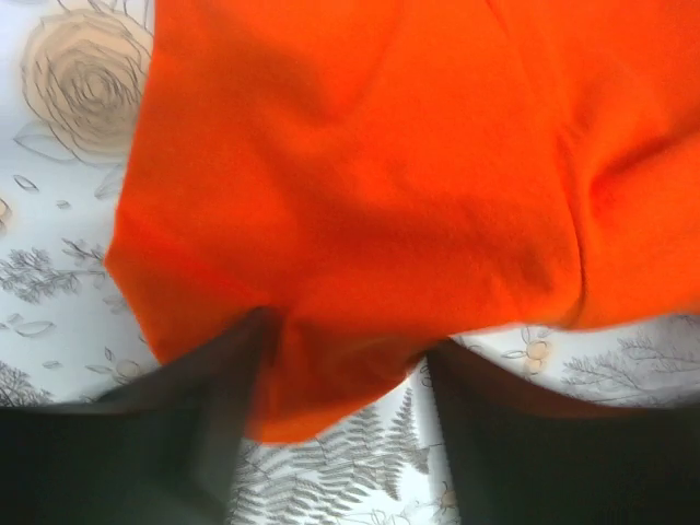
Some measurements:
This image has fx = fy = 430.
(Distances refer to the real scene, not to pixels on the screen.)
- straight-line distance the point at (371, 452) to the point at (420, 343): 0.09 metres.
- viewer distance to the point at (674, 358): 0.20 metres.
- the point at (398, 136) camera range: 0.11 metres.
- real distance the point at (436, 167) to the point at (363, 288): 0.04 metres.
